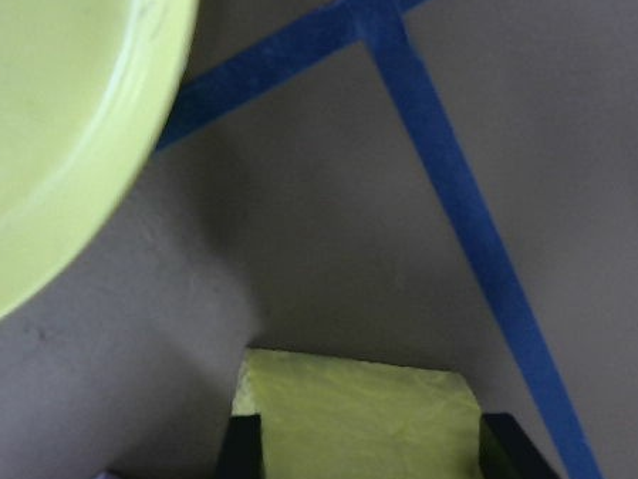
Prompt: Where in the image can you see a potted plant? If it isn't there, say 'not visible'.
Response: not visible

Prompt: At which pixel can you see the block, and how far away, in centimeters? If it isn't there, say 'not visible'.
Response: (361,439), 14.0cm

